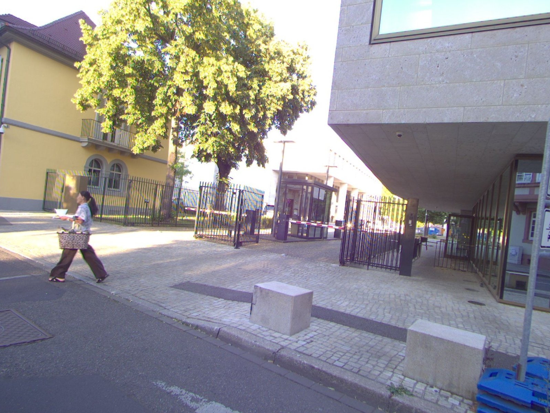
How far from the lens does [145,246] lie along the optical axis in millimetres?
10394

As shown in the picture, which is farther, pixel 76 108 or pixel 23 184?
pixel 76 108

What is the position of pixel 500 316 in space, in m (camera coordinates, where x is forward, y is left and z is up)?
(5.80, -3.95, -1.84)

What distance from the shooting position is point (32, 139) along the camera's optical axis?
17.2 m

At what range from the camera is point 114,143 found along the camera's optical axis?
21547 mm

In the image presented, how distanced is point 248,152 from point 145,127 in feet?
33.0

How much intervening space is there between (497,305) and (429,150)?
332cm

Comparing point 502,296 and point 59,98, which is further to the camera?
point 59,98

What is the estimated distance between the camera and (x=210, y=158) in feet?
70.7

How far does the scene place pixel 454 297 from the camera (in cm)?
692

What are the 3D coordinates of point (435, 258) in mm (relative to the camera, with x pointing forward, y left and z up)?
(16703, -8010, -2511)

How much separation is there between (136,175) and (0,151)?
25.4 ft

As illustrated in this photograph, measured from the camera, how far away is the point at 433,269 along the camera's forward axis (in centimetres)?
1172

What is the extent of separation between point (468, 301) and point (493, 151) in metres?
2.95

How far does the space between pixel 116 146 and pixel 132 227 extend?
26.1ft

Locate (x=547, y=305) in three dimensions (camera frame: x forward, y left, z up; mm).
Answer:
(7408, -6104, -2131)

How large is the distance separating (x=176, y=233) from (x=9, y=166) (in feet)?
29.5

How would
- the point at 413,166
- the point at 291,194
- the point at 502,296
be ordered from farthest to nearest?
the point at 291,194 → the point at 413,166 → the point at 502,296

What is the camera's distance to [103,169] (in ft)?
69.1

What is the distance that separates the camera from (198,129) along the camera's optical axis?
21.9m

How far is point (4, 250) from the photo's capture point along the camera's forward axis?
8015 millimetres

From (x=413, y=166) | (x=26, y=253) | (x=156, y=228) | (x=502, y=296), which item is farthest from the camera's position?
(x=156, y=228)

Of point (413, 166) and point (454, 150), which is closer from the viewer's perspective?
point (454, 150)
